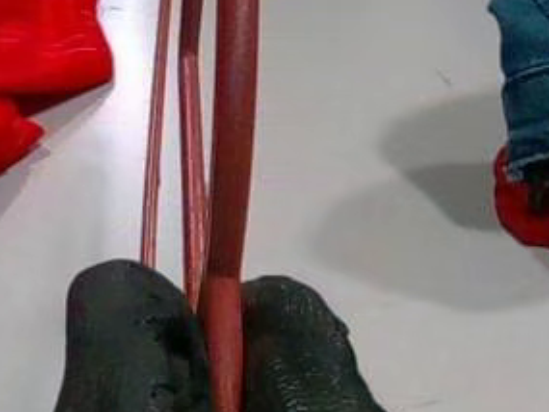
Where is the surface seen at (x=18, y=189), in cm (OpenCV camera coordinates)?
(-11.7, -0.8, 34.9)

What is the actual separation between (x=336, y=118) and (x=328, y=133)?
2.1 cm

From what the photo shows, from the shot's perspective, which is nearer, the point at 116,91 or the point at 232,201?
the point at 232,201

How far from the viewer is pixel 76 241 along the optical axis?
1.029 ft

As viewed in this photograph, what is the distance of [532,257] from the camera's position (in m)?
0.325

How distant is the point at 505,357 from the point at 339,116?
0.199 meters

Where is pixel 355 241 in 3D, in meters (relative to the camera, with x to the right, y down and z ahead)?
(0.032, 0.015, 0.326)

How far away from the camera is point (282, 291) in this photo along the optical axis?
8.6 cm

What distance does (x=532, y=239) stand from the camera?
1.083ft

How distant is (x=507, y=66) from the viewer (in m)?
0.316

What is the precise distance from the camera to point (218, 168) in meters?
0.077

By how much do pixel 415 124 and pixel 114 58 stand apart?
0.196m

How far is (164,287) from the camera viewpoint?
0.087 m

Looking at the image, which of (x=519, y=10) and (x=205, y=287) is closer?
(x=205, y=287)

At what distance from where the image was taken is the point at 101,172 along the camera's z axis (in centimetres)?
36.9

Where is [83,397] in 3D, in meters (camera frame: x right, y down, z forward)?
(-0.017, 0.017, 0.068)

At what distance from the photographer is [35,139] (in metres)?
0.379

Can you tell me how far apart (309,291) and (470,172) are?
310mm

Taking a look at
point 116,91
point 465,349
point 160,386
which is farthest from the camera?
point 116,91

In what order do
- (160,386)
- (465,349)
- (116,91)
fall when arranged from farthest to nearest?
(116,91), (465,349), (160,386)

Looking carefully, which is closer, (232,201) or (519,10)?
(232,201)
